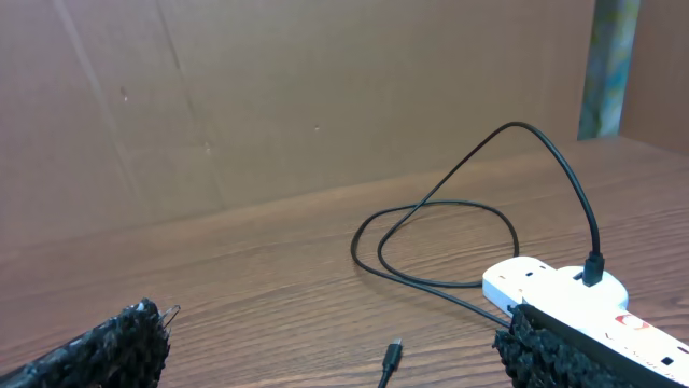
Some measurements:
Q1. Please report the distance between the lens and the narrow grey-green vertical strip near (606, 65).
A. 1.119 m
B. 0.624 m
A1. B

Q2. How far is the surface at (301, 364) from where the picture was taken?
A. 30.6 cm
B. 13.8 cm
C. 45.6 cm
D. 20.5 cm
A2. A

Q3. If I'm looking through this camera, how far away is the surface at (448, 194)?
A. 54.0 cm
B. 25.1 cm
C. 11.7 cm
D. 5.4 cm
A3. A

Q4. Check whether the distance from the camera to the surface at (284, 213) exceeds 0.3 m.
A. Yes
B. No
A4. A

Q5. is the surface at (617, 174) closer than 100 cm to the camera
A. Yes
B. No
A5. A

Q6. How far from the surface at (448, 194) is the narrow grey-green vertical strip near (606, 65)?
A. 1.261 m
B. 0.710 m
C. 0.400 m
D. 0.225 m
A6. C

